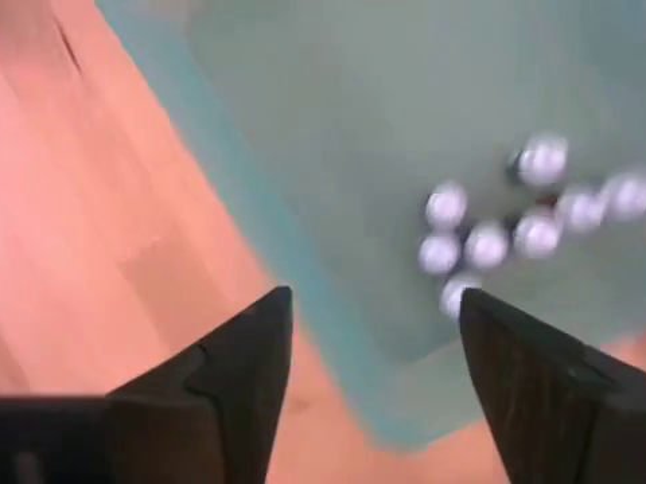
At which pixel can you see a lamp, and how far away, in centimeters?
I don't see any lamp in this image.

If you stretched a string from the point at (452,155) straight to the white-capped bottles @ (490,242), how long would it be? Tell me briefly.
Approximately 4.9 cm.

